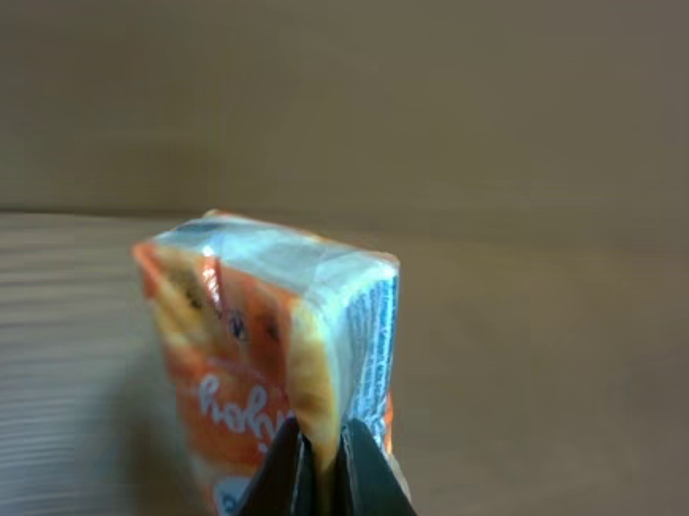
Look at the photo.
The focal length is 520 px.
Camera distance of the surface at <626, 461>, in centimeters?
29.6 cm or so.
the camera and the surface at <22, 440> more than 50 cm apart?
no
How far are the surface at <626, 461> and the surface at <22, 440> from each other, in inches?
Around 12.1 in.
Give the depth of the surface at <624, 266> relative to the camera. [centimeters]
I'd say 37.3 cm.
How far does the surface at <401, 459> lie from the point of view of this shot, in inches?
Depth: 9.7 in.
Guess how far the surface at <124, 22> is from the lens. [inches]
7.2 in, roughly.
